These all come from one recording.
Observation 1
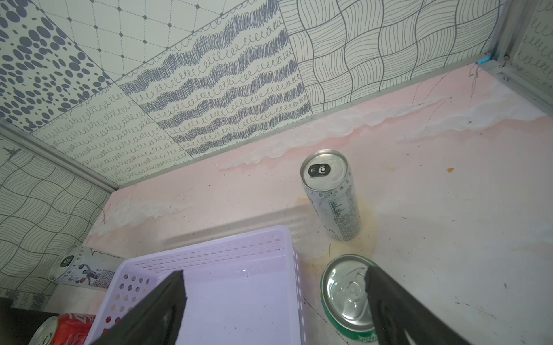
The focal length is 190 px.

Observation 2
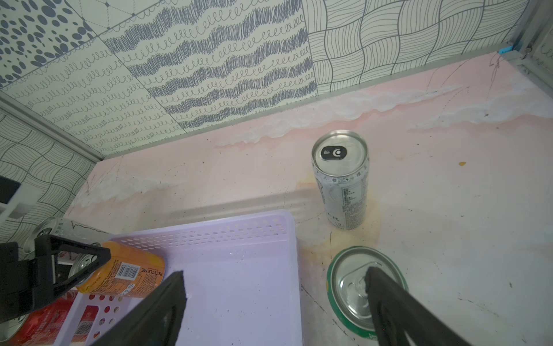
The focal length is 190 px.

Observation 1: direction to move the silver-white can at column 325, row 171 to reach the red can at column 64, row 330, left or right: left
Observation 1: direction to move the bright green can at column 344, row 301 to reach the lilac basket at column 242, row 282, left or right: left
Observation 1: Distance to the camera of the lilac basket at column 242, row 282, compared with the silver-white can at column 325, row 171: farther.
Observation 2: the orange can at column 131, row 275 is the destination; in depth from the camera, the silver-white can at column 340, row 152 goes farther
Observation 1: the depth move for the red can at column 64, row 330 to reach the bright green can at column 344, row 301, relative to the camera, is closer
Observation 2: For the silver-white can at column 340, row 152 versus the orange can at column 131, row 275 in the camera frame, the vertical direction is up.
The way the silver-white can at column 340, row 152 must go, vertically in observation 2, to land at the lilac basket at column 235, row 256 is down.
